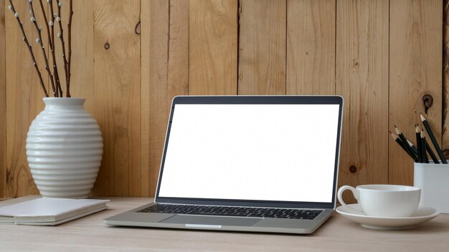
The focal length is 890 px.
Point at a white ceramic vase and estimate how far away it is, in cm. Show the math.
Location: (64, 149)
Opposite edges: (64, 98), (64, 197)
Apparent size = 197 - 98 = 99 px
Physical size ~ 16.8 cm
Distance = focal length * physical size / apparent size = 890 * 16.8 / 99 = 151.0 cm
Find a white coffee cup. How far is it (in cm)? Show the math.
Location: (384, 199)
Opposite edges: (338, 195), (419, 202)
Apparent size = sqrt((419 - 338)**2 + (202 - 195)**2) = 81 px
Physical size ~ 11.4 cm
Distance = focal length * physical size / apparent size = 890 * 11.4 / 81 = 125.3 cm
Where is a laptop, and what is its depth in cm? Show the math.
Location: (246, 165)
Opposite edges: (104, 220), (338, 141)
Apparent size = sqrt((338 - 104)**2 + (220 - 141)**2) = 247 px
Physical size ~ 40.0 cm
Distance = focal length * physical size / apparent size = 890 * 40.0 / 247 = 144.1 cm
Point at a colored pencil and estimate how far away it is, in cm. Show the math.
Location: (433, 139)
Opposite edges: (420, 114), (445, 163)
Apparent size = sqrt((445 - 420)**2 + (163 - 114)**2) = 55 px
Physical size ~ 8.6 cm
Distance = focal length * physical size / apparent size = 890 * 8.6 / 55 = 139.2 cm
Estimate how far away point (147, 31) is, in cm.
159.8
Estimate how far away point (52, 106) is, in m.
1.52
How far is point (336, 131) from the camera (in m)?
1.42
